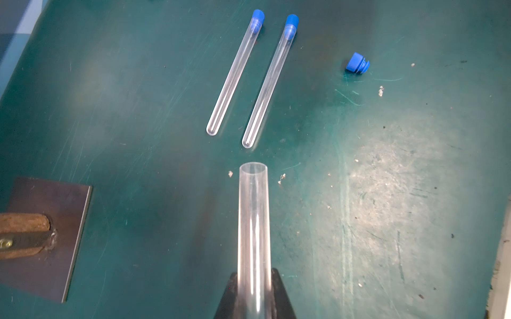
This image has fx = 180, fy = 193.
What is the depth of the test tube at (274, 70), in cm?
20.4
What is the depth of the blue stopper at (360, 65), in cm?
19.9
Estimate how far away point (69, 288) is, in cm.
22.3
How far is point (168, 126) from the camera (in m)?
0.234
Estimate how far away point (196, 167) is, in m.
0.219
